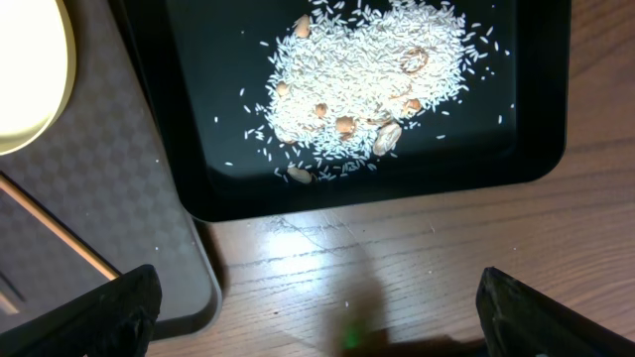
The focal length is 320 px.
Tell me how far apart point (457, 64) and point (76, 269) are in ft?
1.257

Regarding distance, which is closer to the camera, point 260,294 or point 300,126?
point 300,126

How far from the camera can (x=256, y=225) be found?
28.6cm

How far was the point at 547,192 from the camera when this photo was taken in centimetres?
26.1

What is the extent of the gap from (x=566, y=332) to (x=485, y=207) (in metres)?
0.225

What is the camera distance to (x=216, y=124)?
0.852 ft

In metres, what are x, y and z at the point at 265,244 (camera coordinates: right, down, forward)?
(-0.044, 0.061, 0.291)

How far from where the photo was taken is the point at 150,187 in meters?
0.280

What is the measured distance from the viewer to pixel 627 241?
10.54 inches

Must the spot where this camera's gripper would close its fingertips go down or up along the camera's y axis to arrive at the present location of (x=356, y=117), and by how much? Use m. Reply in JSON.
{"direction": "up", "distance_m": 0.081}

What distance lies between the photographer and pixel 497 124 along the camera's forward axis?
247 millimetres

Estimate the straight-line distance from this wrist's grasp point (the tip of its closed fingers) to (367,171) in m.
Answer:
0.178

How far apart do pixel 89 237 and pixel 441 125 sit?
1.069 feet

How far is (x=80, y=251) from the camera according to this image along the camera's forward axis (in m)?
0.300

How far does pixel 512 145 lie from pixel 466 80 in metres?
0.063

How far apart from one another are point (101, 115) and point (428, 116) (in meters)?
0.264

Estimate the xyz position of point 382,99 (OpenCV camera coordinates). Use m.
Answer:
(0.051, -0.058, 0.243)

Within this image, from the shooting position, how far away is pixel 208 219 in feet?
0.787

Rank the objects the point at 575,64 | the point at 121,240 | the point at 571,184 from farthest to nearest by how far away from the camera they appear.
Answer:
1. the point at 121,240
2. the point at 571,184
3. the point at 575,64

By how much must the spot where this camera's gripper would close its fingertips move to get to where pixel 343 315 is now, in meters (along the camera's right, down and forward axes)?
(0.028, 0.098, 0.212)

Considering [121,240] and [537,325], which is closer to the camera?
[537,325]

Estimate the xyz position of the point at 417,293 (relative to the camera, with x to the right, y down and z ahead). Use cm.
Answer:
(9.4, 10.7, 29.5)

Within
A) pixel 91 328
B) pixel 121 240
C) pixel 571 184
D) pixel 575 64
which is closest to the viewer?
pixel 91 328

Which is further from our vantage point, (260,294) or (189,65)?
(260,294)

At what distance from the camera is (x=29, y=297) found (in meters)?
0.321

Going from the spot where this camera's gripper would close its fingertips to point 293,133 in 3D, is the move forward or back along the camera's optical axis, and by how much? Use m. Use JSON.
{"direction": "forward", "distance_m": 0.162}

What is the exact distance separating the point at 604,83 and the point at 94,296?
12.80 inches
